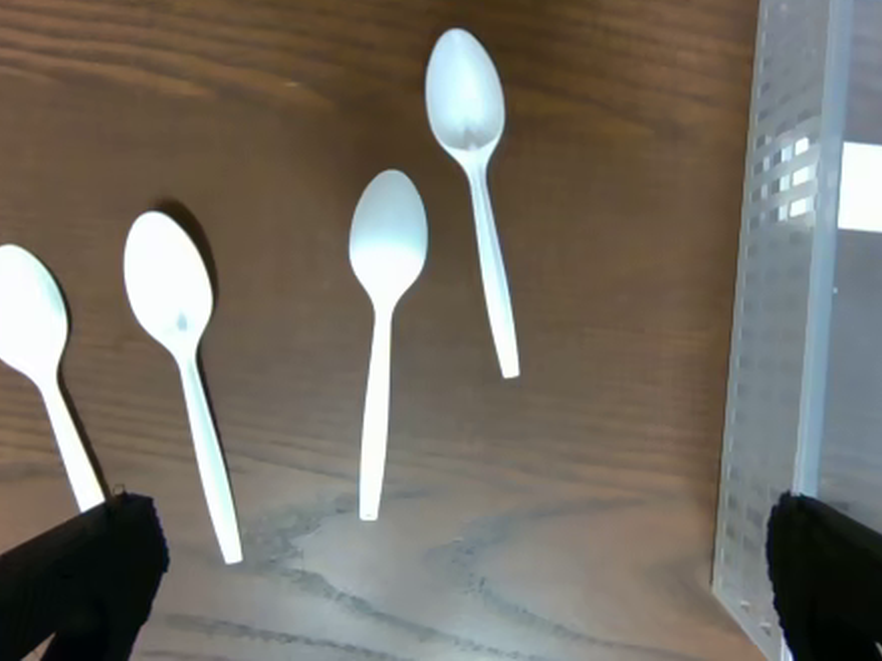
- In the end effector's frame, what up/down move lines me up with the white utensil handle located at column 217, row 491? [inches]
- 6 in down
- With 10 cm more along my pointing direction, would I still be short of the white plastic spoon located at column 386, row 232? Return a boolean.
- True
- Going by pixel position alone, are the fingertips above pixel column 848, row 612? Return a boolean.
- True
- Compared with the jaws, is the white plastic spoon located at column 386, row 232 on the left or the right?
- Left
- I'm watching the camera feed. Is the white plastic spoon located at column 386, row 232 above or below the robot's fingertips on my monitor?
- Above
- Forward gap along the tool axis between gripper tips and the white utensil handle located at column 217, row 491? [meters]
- Roughly 0.17 m
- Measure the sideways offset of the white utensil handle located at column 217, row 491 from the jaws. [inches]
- 4 in left
